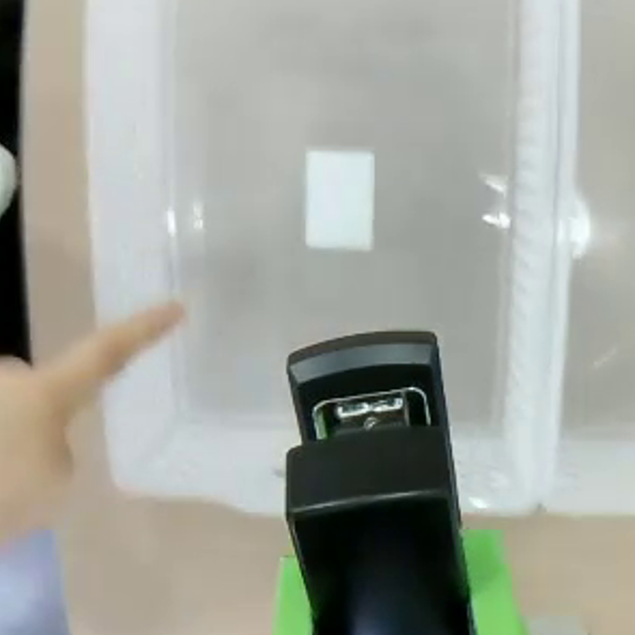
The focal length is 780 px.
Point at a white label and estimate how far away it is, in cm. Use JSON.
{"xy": [339, 173], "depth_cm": 40.2}
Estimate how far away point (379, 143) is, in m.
0.396
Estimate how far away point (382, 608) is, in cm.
12.4
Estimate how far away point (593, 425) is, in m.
0.429
